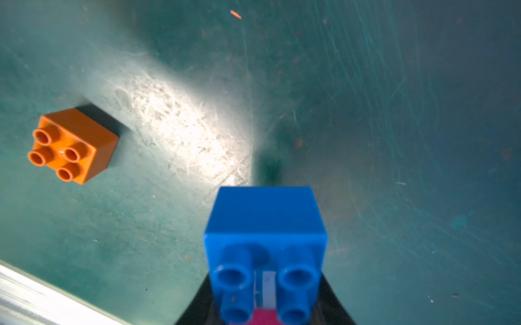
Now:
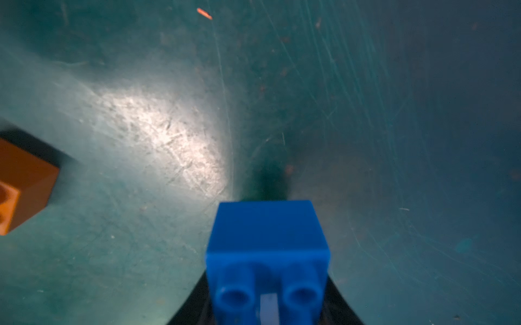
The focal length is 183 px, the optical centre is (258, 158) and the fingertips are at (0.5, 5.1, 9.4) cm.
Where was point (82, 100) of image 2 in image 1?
[140, 82]
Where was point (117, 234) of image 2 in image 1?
[157, 194]
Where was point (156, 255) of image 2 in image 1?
[187, 214]
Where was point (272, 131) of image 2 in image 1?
[286, 109]
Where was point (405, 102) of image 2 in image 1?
[400, 86]
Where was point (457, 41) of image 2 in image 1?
[444, 33]
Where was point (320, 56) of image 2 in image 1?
[326, 47]
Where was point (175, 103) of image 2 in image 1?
[209, 85]
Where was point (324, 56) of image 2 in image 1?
[329, 46]
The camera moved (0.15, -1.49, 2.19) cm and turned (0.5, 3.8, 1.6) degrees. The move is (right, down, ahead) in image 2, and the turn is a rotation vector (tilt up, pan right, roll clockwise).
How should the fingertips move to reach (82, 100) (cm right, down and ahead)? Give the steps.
In image 1: (140, 82)
Lens distortion: small
Corrected for the turn = (140, 82) rotated by (-0.5, -3.8, -1.6) degrees = (120, 84)
Parallax in x = 120 - 82 = 38 px
Pixels from centre = 120 - 258 = -138 px
Depth = (focal length * move right - pixels from centre * move ahead) / parallax = (183 * 0.15 - (-138) * 2.19) / 38 = (27.45 - (-302.22)) / 38 = 329.67 / 38 = 8.7 cm
Right of the camera ≈ -8.4 cm
Down from the camera ≈ -2.6 cm
From the fingertips = (right, down, depth) - fingertips = (-8.4, -2.6, 8.7) - (0.5, 5.1, 9.4) = (-8.9, -7.7, -0.7) cm
Between the fingers? no
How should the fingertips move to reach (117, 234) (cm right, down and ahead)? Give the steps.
In image 1: (157, 194)
Lens distortion: small
Corrected for the turn = (157, 194) rotated by (-0.5, -3.8, -1.6) degrees = (141, 200)
Parallax in y = 200 - 234 = -34 px
Pixels from centre = 200 - 158 = 42 px
Depth = (focal length * move down - pixels from centre * move ahead) / parallax = (183 * (-1.49) - 42 * 2.19) / (-34) = (-272.67 - 91.98) / (-34) = -364.65 / (-34) = 10.7 cm
Right of the camera ≈ -8.3 cm
Down from the camera ≈ 4.2 cm
From the fingertips = (right, down, depth) - fingertips = (-8.3, 4.2, 10.7) - (0.5, 5.1, 9.4) = (-8.8, -0.9, 1.3) cm
Between the fingers? no
